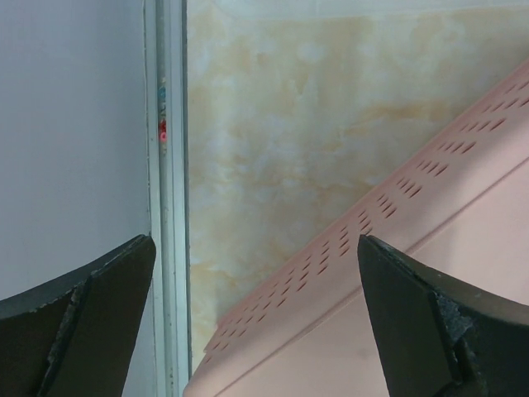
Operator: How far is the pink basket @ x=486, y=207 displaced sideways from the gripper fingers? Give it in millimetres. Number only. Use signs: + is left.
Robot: -94
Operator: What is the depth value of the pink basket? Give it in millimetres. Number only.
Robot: 143
